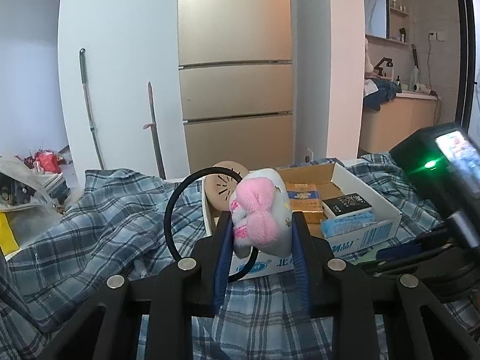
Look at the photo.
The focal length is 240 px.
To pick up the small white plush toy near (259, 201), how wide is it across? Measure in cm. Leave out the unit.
2.9
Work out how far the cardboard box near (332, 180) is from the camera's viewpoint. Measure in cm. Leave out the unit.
43.4
